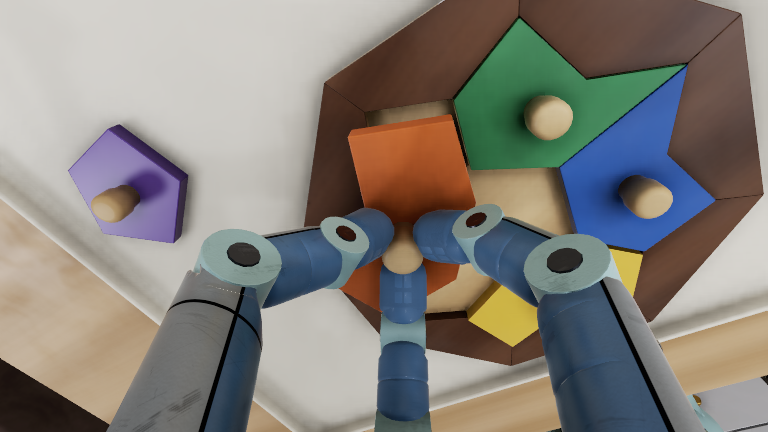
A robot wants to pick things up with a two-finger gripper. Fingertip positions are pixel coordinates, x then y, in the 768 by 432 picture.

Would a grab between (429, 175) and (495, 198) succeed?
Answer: No

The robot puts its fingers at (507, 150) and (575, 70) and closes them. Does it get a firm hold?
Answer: Yes

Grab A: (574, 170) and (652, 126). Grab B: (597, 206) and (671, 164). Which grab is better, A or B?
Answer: B

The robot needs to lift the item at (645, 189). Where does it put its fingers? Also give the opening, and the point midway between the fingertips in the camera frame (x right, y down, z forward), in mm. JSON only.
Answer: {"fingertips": [[599, 219], [673, 155]], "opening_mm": 37, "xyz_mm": [109, -12, 155]}

